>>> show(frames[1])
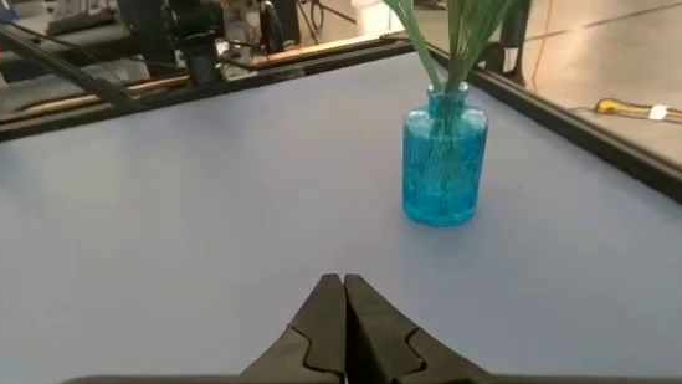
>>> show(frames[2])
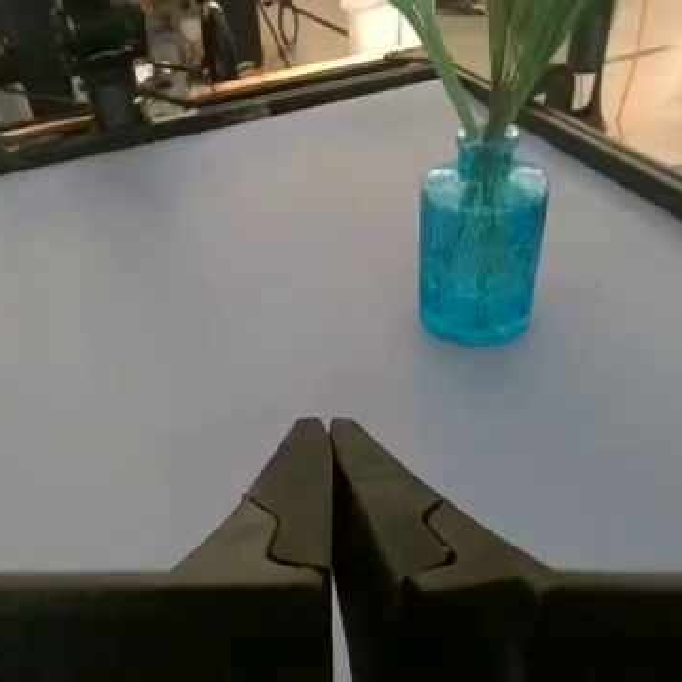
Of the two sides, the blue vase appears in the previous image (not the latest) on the right.
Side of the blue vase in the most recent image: right.
